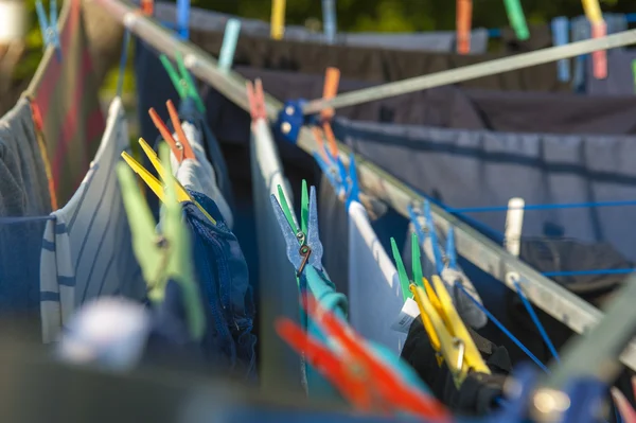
Q: Say which is more distant from the camera: the yellow clothespin at column 447, row 331 or the blue clothespin at column 562, row 41.
A: the blue clothespin
Q: What's the physical length of the blue clothespin at column 562, row 41 in centimeters? Roughly is fine.
A: 8 cm
Q: Can you measure the yellow clothespin at column 447, row 331 to the blue clothespin at column 562, row 41 in centimeters? Roughly is fine.
A: 80 cm
